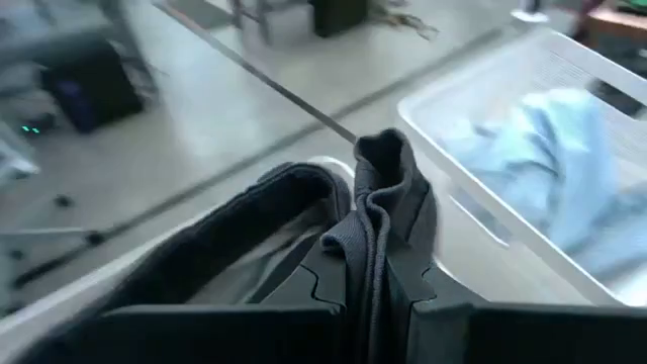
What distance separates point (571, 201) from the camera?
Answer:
Approximately 36.4 centimeters.
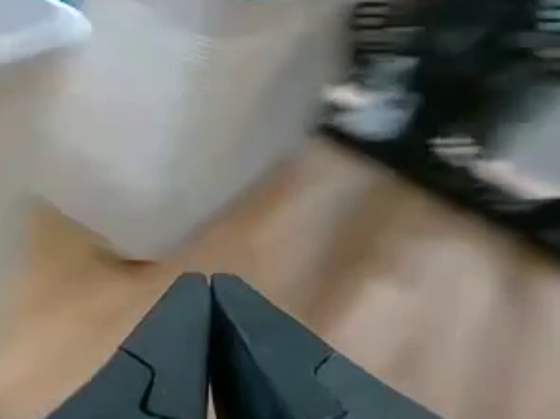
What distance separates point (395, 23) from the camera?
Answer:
Approximately 54.7 centimeters.
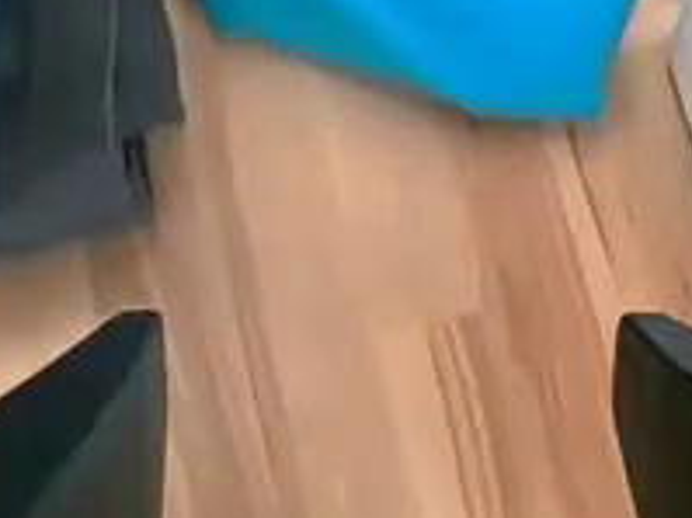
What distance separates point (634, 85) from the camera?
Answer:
Approximately 42.3 centimeters.
